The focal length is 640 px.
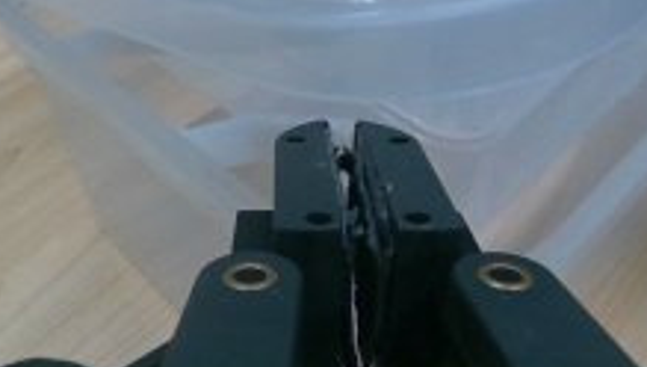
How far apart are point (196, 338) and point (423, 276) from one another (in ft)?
0.109

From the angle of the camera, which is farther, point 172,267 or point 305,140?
point 172,267

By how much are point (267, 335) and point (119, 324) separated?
17.4cm

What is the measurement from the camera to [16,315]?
0.738 feet

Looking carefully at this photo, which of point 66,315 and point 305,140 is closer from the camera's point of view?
point 305,140

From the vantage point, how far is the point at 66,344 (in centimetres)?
21.7

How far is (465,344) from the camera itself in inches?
2.87

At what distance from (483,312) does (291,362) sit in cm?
2.2

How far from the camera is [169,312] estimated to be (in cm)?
22.7

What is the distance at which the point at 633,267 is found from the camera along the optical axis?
9.47 inches

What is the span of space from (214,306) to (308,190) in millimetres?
29

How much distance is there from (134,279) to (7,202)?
7.4cm

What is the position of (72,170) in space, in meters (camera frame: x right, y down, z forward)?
(-0.110, -0.006, 0.276)

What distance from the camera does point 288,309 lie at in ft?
0.232

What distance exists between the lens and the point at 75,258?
0.243m

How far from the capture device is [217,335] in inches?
2.59

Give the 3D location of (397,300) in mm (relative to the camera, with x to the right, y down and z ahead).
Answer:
(10, 16, 86)

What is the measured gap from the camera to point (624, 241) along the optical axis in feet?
0.818

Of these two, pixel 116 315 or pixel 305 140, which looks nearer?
pixel 305 140

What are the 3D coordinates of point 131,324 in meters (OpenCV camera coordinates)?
(-0.068, 0.050, 0.223)
